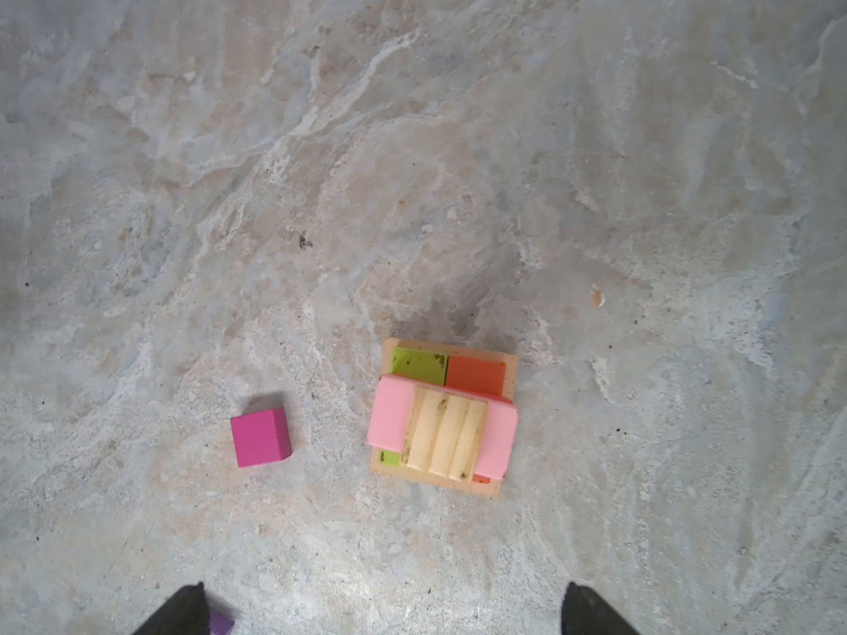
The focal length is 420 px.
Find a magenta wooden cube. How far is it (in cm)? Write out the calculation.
Pixel: (261, 430)
Endpoints: (234, 442), (288, 432)
Size in the image = sqrt((288 - 234)**2 + (442 - 432)**2) = 55 px
True size ~ 3.3 cm
Distance from the camera = focal length * true size / size in the image = 420 * 3.3 / 55 = 25.2 cm
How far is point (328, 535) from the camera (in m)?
0.26
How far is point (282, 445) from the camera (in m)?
0.26
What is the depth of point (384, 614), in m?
0.26
